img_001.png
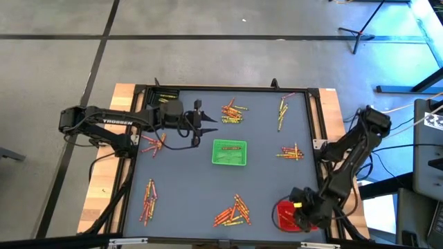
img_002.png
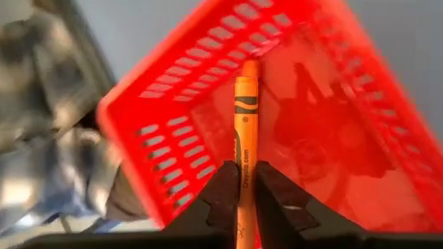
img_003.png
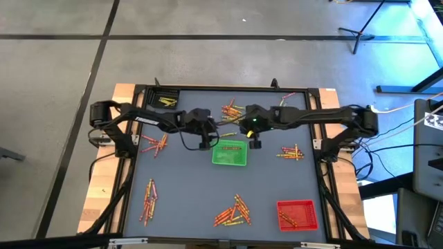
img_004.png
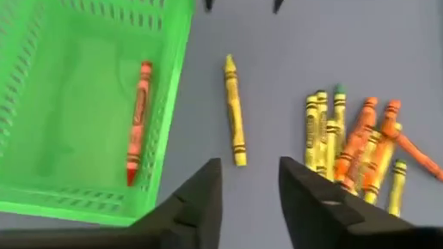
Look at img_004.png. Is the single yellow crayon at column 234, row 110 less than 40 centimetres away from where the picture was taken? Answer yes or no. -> Yes
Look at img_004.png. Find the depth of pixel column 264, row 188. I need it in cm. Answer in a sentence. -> Its depth is about 22.1 centimetres.
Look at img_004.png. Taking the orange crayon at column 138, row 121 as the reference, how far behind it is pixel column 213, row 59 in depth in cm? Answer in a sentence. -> My estimate is 3.6 centimetres.
